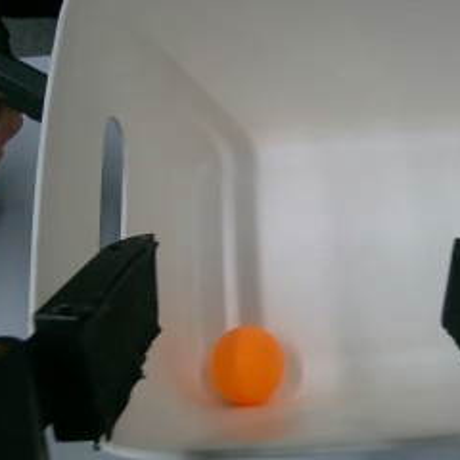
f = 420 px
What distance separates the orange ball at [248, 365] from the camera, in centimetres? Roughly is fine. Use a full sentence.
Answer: The orange ball at [248, 365] sits 22 centimetres from the camera.
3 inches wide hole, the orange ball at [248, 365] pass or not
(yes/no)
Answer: Yes
